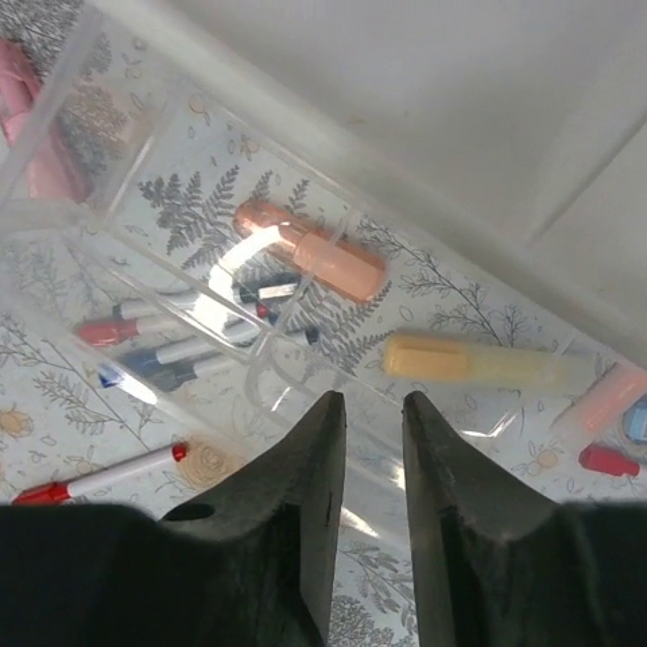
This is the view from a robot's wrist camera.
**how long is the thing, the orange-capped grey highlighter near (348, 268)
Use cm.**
Probably 8.6cm.

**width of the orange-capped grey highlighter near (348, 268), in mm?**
About 26mm, judging by the image.

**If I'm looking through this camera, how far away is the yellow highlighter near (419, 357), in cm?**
Depth: 32.4cm.

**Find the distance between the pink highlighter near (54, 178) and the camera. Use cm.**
29.5cm or so.

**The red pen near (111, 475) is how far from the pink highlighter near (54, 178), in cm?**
About 16.9cm.

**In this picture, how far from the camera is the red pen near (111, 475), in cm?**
I'd say 34.2cm.

